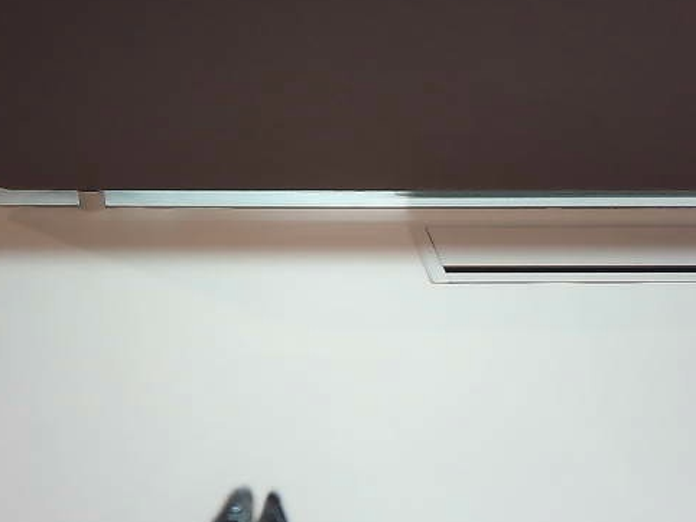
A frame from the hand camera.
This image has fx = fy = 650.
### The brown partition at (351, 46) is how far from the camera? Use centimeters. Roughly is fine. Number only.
56

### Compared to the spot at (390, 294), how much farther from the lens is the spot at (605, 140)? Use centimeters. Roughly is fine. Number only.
13

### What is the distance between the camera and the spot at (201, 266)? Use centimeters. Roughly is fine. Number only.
53

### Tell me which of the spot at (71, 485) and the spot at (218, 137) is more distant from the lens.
spot at (218, 137)

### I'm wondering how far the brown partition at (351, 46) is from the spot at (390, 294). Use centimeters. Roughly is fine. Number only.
22

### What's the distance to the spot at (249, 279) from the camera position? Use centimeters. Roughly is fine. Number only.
51

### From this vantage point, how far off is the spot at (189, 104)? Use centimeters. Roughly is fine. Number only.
58

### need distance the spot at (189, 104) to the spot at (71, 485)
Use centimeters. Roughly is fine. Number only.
36

